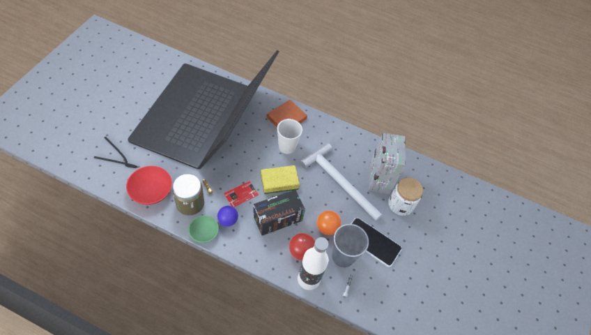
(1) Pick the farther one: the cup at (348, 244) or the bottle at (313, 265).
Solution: cup
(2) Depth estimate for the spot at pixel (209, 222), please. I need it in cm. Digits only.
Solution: 128
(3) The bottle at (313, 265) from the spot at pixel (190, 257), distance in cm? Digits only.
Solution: 98
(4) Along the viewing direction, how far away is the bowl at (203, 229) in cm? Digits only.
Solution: 128
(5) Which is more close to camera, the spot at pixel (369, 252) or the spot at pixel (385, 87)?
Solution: spot at pixel (369, 252)
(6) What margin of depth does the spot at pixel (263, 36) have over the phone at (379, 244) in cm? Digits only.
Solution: 138
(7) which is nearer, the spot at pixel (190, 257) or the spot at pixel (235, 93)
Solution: spot at pixel (235, 93)
